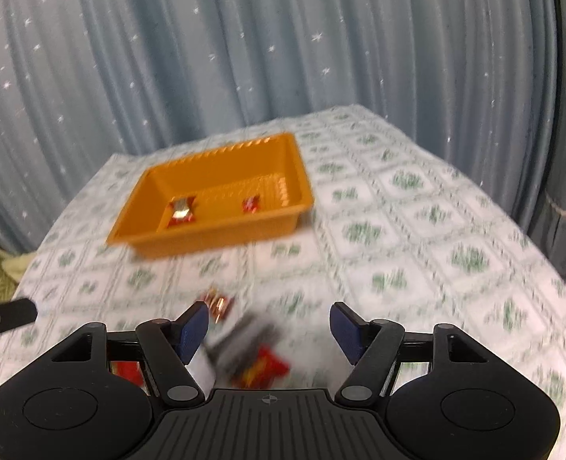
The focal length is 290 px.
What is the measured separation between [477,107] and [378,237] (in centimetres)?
98.2

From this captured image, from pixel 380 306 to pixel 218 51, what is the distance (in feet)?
2.409

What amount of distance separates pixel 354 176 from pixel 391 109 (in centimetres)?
59.0

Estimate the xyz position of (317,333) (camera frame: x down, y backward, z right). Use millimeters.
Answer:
(97, -267, 33)

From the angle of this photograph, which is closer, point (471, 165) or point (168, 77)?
point (168, 77)

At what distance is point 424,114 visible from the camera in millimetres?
887

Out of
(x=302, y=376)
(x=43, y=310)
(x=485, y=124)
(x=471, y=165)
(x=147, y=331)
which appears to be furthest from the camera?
(x=471, y=165)

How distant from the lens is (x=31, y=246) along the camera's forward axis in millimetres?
955

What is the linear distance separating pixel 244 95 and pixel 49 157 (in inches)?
27.77

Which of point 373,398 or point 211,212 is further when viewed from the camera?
point 211,212

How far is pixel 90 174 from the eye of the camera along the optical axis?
852 millimetres

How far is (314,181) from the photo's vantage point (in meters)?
0.482

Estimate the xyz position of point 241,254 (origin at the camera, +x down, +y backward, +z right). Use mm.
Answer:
(31, -379, -53)

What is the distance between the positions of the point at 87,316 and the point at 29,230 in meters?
1.009

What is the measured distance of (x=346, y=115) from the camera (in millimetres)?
718

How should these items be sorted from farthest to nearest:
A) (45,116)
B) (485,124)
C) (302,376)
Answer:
(485,124) > (45,116) > (302,376)

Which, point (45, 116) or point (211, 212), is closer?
point (211, 212)

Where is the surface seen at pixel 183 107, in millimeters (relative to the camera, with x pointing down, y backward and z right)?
(-380, -822, -303)

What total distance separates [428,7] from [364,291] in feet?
2.880

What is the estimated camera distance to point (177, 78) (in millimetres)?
772

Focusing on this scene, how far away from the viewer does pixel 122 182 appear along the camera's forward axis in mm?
666

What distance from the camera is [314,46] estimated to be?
0.712 m

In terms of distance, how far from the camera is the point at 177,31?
0.627 meters
